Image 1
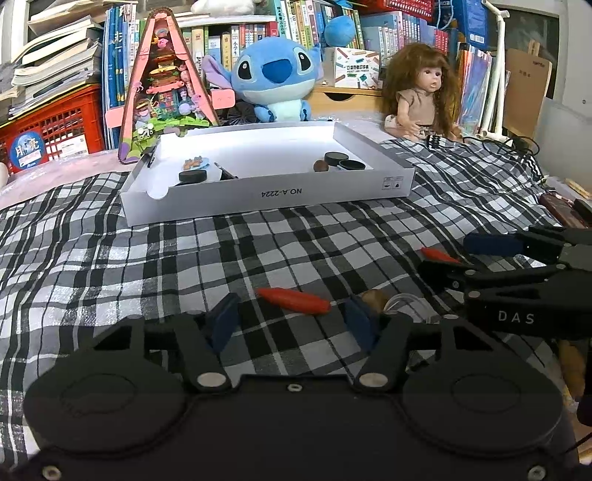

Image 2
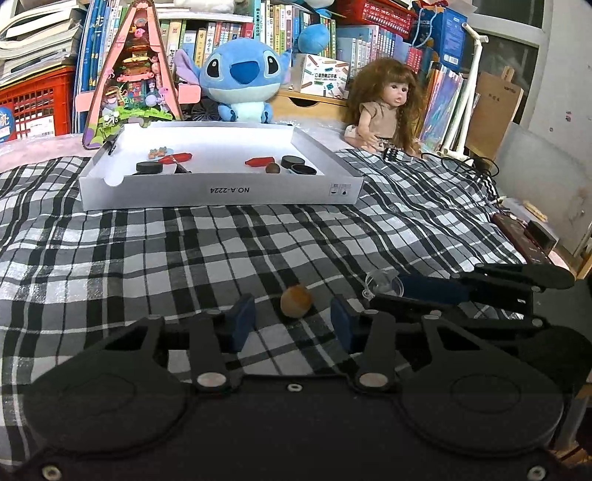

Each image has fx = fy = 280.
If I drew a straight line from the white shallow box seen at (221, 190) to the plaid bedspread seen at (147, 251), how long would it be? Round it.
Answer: The plaid bedspread seen at (147, 251) lies at a distance from the white shallow box seen at (221, 190) of about 0.09 metres.
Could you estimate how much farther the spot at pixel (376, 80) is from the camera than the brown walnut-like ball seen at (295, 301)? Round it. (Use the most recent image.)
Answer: The spot at pixel (376, 80) is farther from the camera than the brown walnut-like ball seen at (295, 301) by 0.34 metres.
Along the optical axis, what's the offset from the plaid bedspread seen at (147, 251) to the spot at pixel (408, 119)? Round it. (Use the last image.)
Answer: Along the viewing axis, the spot at pixel (408, 119) lies beyond the plaid bedspread seen at (147, 251) by 0.38 metres.
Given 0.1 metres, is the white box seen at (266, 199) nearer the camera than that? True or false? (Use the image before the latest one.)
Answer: false
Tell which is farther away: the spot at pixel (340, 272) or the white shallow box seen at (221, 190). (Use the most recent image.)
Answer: Of the spot at pixel (340, 272) and the white shallow box seen at (221, 190), the one with the larger depth is the white shallow box seen at (221, 190).
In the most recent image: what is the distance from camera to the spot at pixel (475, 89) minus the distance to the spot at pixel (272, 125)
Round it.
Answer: The spot at pixel (475, 89) sits deeper in the scene than the spot at pixel (272, 125), by 0.22 metres.
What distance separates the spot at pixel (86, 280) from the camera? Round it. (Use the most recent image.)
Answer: The spot at pixel (86, 280) lies at roughly 0.15 metres from the camera.
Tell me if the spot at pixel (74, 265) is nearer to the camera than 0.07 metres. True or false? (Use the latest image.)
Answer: false
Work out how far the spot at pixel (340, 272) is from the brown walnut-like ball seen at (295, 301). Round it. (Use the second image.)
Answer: Taking depth into account, the spot at pixel (340, 272) and the brown walnut-like ball seen at (295, 301) are 0.06 metres apart.
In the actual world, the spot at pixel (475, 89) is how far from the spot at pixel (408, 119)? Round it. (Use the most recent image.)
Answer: Measured point to point, the spot at pixel (475, 89) and the spot at pixel (408, 119) are 0.41 metres apart.
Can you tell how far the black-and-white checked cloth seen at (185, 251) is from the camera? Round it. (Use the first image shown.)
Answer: Relative to the camera, the black-and-white checked cloth seen at (185, 251) sits at a depth of 0.20 metres.
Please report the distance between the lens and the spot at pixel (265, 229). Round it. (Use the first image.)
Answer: From where the picture was taken, the spot at pixel (265, 229) is about 0.23 metres away.
